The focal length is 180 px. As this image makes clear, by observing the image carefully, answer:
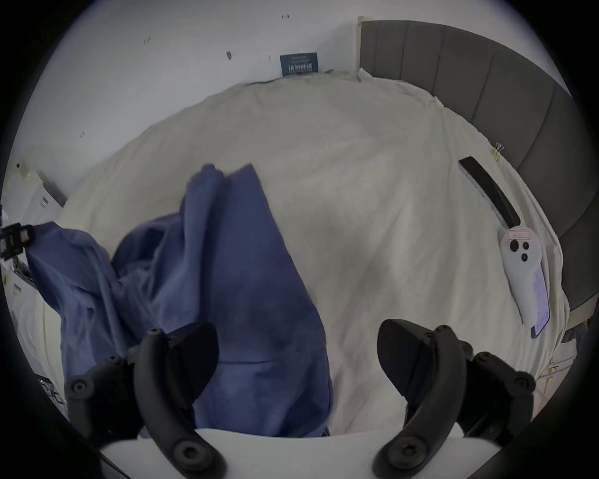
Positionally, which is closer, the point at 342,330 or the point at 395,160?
the point at 342,330

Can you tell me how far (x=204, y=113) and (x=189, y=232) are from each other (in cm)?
48.5

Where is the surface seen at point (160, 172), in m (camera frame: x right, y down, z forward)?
(-0.257, -0.125, 0.246)

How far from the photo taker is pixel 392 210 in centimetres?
15.9

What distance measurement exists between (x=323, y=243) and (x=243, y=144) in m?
0.205

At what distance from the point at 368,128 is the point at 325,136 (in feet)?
0.257

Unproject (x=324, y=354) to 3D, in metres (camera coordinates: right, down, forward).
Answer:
(0.018, 0.083, 0.111)

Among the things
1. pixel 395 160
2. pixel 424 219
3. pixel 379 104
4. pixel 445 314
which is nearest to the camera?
pixel 445 314

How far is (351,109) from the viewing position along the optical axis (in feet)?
0.892

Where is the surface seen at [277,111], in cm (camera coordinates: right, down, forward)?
(-4.5, -25.9, 29.4)

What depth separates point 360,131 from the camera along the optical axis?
0.745 ft

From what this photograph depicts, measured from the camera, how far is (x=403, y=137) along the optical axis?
216 millimetres

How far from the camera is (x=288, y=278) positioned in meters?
0.140

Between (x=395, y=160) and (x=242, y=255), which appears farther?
(x=395, y=160)

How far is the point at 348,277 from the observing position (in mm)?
136

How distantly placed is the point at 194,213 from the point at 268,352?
0.134m

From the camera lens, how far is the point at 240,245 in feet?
0.504

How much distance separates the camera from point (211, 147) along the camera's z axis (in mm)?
253

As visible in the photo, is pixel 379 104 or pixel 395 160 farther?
pixel 379 104

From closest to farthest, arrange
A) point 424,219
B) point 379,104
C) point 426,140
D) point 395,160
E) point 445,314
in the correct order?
point 445,314 → point 424,219 → point 395,160 → point 426,140 → point 379,104

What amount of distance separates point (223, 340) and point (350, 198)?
17.2 centimetres

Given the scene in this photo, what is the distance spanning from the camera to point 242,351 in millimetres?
114

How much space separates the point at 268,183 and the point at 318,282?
4.78 inches
